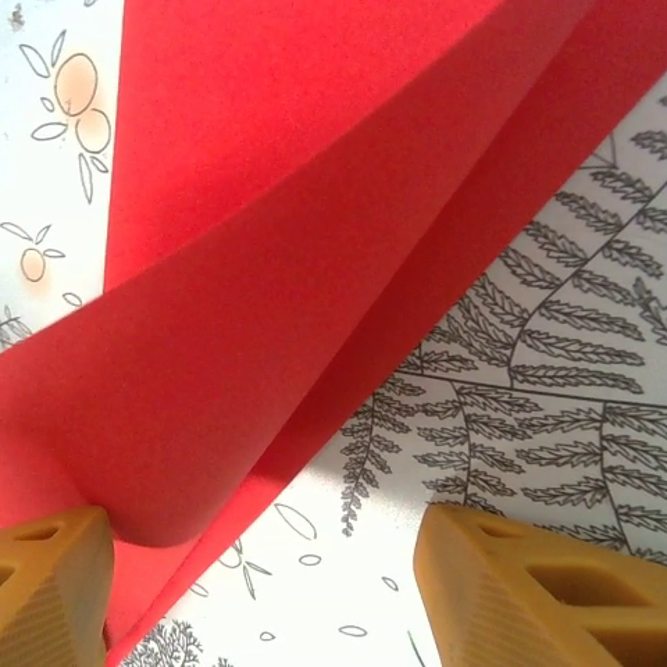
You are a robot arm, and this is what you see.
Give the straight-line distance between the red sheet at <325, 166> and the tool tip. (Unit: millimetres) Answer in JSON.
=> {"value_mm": 61}
